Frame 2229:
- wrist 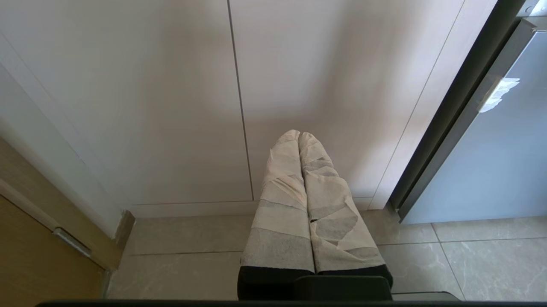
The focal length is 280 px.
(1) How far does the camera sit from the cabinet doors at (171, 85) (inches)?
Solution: It's about 25.9 inches away.
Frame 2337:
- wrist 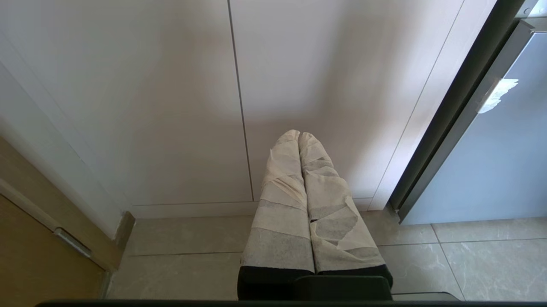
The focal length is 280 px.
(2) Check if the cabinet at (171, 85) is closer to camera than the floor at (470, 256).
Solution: yes
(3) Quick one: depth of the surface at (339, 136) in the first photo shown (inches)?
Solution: The depth is 32.5 inches.
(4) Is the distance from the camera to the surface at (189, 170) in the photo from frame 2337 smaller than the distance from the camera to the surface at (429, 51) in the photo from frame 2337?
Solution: no
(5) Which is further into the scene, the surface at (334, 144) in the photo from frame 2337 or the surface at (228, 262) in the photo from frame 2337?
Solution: The surface at (228, 262) in the photo from frame 2337 is farther.
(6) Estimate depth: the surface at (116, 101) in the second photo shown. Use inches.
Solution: The depth is 26.8 inches.
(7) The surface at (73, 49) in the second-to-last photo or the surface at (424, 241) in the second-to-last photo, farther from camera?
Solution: It would be the surface at (424, 241) in the second-to-last photo.
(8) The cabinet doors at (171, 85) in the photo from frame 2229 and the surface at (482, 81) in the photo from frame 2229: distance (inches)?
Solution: About 28.6 inches, straight-line.
